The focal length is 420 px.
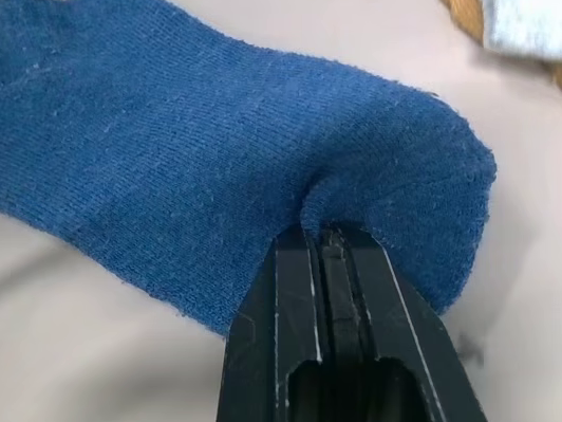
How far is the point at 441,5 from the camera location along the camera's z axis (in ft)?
0.48

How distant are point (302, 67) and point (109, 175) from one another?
55 mm

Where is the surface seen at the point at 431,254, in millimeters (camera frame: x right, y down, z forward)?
(33, 9, 92)

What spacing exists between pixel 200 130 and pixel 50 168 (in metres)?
0.04

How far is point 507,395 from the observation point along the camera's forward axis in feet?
0.30

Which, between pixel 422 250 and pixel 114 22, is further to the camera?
pixel 114 22

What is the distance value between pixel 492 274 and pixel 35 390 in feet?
0.36

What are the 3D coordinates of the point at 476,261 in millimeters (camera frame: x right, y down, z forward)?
(48, 12, 102)

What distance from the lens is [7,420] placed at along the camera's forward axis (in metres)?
0.09

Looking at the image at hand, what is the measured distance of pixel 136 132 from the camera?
0.10 meters

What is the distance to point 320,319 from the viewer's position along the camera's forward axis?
2.53 inches

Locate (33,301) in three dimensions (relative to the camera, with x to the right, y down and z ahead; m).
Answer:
(-0.059, 0.022, 0.098)

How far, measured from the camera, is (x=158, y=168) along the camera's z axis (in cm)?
9.6

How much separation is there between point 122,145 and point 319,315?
0.214 ft

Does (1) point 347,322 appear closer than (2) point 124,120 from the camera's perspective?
Yes

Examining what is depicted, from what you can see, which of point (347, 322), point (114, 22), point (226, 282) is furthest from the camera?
point (114, 22)

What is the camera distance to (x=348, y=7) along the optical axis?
0.481ft

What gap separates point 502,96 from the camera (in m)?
0.13

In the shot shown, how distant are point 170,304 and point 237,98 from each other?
51 millimetres

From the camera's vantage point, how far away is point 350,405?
62 mm

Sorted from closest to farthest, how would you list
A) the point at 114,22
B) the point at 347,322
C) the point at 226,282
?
1. the point at 347,322
2. the point at 226,282
3. the point at 114,22

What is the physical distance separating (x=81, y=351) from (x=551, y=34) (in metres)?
0.15
